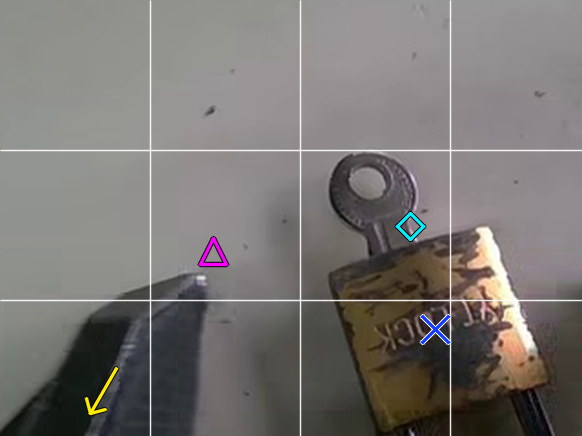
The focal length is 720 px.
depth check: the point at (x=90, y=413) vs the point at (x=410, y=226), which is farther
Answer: point at (x=410, y=226)
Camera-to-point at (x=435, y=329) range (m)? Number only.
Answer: 0.089
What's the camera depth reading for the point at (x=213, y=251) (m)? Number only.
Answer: 0.110
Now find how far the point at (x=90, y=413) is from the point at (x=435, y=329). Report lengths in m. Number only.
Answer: 0.043
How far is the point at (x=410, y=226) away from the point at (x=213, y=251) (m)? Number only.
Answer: 0.030
